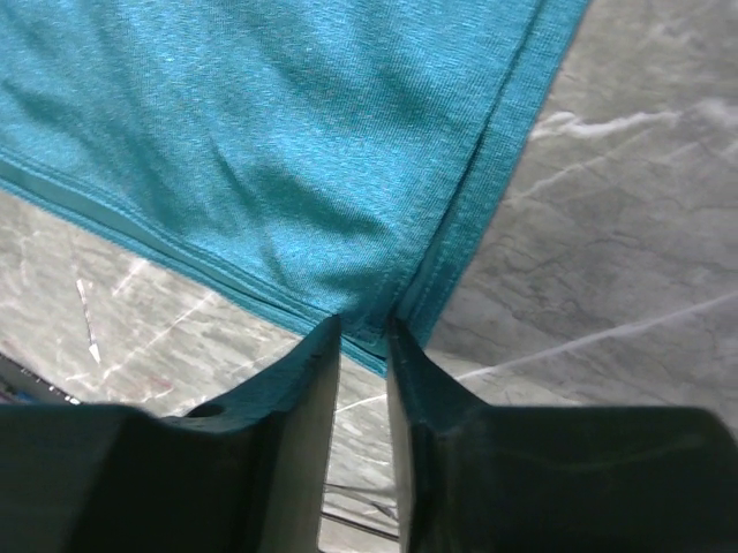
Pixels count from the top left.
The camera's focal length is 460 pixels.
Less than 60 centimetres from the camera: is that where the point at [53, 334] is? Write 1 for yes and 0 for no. 1
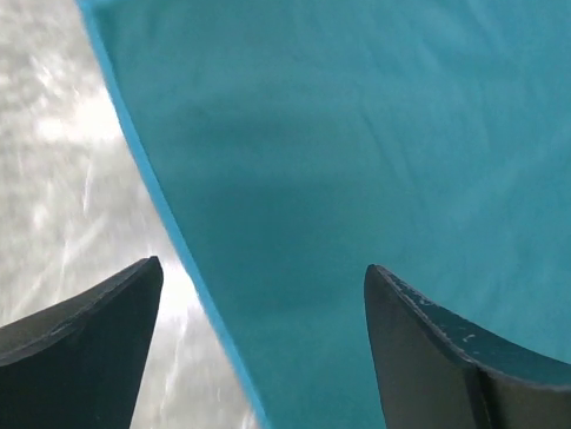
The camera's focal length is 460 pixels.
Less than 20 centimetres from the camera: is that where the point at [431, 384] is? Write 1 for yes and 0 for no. 1
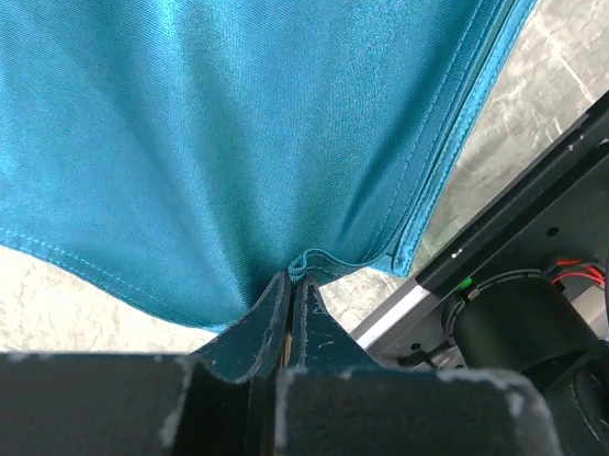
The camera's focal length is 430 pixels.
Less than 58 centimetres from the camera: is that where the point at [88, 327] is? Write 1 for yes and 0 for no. 1
